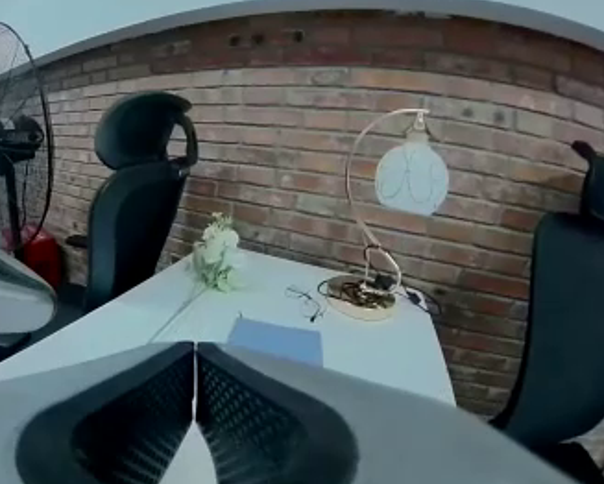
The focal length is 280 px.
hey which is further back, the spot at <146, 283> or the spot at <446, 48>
spot at <446, 48>
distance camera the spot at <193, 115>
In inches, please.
31.1
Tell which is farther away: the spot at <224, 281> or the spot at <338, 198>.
spot at <338, 198>
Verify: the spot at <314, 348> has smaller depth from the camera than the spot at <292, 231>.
yes
